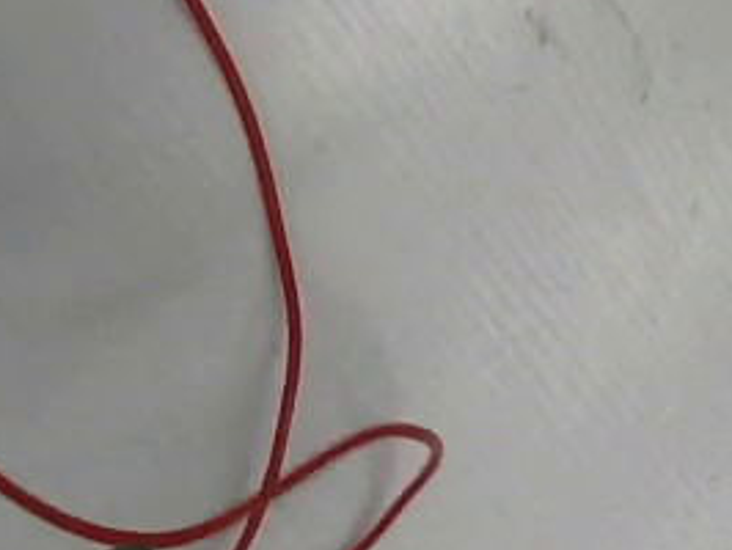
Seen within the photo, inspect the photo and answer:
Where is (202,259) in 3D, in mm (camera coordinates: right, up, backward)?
(-37, 3, -258)

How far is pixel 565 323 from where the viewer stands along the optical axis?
275 mm

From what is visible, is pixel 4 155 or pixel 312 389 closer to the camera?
pixel 4 155

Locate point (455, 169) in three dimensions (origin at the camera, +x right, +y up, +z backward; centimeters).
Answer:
(2.2, 2.4, -26.2)

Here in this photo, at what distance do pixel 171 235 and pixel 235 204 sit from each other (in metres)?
0.016

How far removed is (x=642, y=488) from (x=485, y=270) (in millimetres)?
78

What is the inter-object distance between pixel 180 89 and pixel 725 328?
0.491 ft

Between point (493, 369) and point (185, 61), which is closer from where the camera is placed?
point (185, 61)

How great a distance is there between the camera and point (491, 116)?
261 millimetres

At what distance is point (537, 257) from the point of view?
27.0 cm

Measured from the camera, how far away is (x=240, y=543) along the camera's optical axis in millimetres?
273

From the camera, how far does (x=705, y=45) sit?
0.266m

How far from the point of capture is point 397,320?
26.8 cm

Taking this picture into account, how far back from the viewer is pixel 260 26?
0.249 meters

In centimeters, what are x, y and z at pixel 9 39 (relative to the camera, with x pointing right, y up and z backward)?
(-7.4, 4.8, -24.3)

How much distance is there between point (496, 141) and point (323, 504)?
0.100m

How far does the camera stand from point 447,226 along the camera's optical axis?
10.44 inches

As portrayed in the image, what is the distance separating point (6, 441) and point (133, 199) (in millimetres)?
65

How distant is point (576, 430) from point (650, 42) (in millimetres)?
99

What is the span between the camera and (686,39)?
0.868 feet

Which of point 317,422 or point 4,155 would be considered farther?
point 317,422
